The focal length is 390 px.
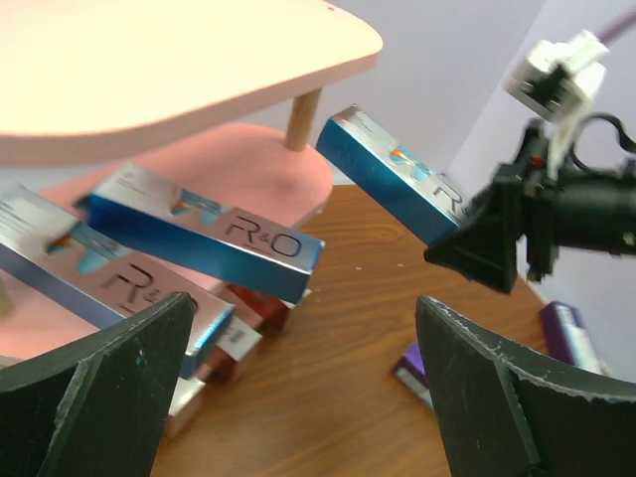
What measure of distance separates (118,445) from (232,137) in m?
0.43

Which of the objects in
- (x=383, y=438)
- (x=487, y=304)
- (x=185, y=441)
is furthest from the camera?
(x=487, y=304)

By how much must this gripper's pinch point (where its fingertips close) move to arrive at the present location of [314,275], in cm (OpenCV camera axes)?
(-0.8, 3.0, 47.6)

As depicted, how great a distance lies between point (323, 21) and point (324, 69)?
0.402 feet

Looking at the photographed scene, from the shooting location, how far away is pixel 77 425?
0.08 m

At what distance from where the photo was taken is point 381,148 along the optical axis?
0.34 metres

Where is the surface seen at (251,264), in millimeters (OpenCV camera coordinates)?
(-58, 18, 308)

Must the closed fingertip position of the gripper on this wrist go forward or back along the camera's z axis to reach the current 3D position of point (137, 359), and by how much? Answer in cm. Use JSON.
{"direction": "back", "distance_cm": 4.4}

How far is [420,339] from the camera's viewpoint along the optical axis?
0.466 feet

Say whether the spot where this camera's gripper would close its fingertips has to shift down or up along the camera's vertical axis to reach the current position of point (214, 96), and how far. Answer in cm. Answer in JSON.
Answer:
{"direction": "up", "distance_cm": 10.0}

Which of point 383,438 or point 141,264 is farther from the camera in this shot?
point 383,438

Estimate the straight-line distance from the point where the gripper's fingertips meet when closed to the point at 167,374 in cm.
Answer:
5.2

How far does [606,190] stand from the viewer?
24.1 centimetres

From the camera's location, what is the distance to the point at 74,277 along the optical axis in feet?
0.81

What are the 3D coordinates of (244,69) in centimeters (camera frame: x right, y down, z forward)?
(-4.9, -10.6, 23.8)

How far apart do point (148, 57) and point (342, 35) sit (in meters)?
0.19

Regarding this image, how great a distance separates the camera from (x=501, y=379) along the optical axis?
0.264 feet

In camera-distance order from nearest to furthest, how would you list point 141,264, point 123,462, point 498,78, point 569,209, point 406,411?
point 123,462, point 569,209, point 141,264, point 406,411, point 498,78

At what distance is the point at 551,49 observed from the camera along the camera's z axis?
0.22 metres

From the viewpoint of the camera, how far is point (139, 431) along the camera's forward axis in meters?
0.10

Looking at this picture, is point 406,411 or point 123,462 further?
point 406,411

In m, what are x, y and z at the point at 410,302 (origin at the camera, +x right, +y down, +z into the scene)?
(0.143, 0.101, 0.641)

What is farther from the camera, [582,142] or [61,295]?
[582,142]

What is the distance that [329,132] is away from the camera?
34.0 cm

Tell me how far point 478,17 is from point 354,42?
506 millimetres

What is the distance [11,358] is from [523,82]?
35.9 cm

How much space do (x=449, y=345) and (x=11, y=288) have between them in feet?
0.98
